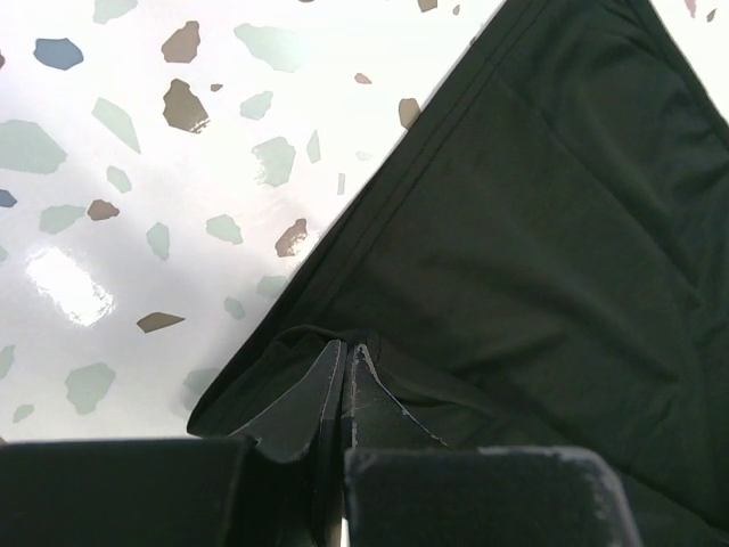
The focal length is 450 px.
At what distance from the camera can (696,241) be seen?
0.30 m

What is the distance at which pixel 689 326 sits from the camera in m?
0.31

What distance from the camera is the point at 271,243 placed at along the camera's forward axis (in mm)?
205

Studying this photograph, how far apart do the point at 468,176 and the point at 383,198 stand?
51mm

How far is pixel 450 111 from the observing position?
230mm

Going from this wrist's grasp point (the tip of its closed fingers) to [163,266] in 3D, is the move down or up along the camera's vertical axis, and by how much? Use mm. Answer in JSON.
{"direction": "up", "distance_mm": 29}

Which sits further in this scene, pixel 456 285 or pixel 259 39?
pixel 456 285

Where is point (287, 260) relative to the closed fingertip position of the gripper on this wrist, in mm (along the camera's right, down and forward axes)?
(-31, -32, 60)

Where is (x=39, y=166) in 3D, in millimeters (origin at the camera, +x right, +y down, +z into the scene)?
(-130, -43, 171)

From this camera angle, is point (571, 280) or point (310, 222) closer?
point (310, 222)

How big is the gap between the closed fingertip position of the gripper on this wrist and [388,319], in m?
0.08

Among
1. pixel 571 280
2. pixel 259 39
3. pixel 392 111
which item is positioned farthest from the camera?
pixel 571 280

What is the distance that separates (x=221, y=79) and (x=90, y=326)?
11.9 centimetres

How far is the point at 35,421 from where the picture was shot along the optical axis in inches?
7.04

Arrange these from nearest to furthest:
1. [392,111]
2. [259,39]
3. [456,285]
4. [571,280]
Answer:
[259,39] < [392,111] < [456,285] < [571,280]

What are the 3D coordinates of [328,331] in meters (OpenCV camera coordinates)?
(-0.021, 0.026, 0.218)

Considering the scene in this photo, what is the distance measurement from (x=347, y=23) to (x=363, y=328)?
0.15 metres

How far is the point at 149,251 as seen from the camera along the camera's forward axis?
18.8cm

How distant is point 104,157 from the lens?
179 millimetres

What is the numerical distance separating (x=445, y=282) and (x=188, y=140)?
142 mm

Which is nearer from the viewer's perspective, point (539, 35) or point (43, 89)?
point (43, 89)

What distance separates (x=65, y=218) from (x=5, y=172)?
0.083 feet

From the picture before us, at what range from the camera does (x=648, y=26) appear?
10.62 inches

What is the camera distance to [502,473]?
32 mm

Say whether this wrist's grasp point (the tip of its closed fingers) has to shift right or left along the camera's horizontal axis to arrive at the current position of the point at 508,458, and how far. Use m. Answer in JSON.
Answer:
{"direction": "right", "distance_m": 0.018}

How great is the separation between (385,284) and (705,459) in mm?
296

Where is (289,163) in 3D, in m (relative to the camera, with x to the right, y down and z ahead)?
(-0.038, -0.052, 0.205)
